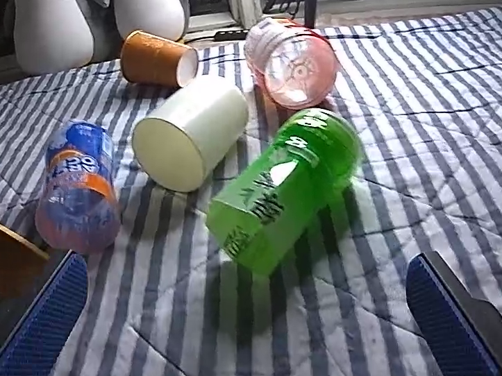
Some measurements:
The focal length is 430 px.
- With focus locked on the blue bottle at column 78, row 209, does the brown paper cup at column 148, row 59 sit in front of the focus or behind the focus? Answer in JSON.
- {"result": "behind the focus"}
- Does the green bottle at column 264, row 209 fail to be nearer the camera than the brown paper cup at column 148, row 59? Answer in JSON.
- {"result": "no"}
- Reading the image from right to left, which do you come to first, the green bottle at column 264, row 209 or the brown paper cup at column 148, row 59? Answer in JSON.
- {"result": "the green bottle"}
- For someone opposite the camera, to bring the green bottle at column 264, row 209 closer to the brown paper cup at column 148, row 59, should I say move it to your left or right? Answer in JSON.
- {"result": "right"}
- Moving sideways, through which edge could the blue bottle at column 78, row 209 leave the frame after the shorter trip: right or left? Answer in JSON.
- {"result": "left"}
